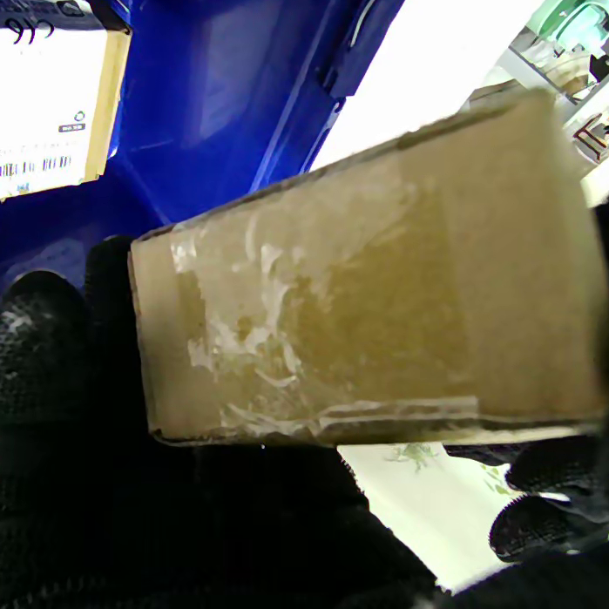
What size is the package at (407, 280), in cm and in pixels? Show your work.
Real span ≈ 7.9 cm
Edge pixels: (137, 313), (601, 257)
Apparent span = √((601 − 137)² + (313 − 257)²) = 467 px
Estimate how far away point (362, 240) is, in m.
0.07
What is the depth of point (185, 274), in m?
0.09
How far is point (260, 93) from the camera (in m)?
0.25
